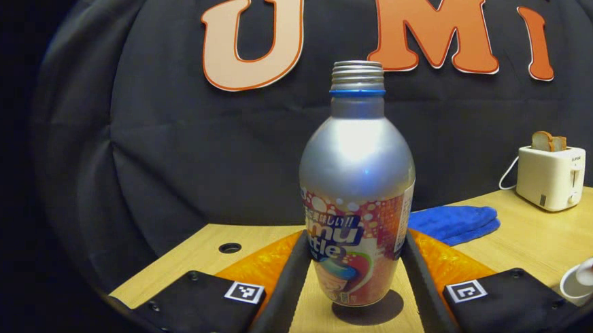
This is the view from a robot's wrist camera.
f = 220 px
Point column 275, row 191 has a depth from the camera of 21 inches.
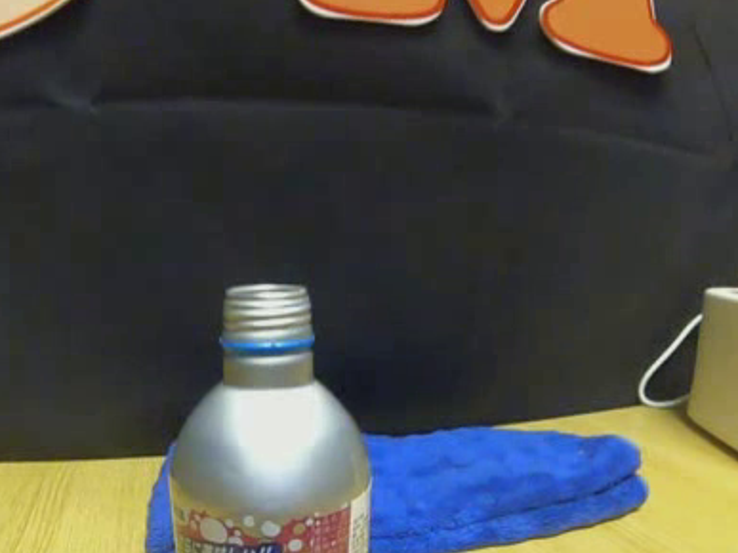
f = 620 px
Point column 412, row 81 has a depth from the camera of 19 inches.
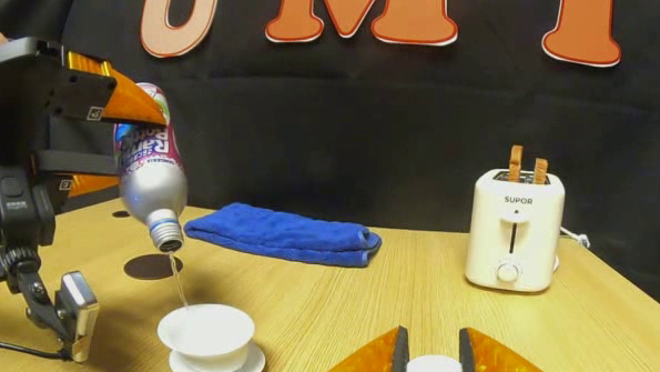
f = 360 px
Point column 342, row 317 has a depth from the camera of 16 inches.
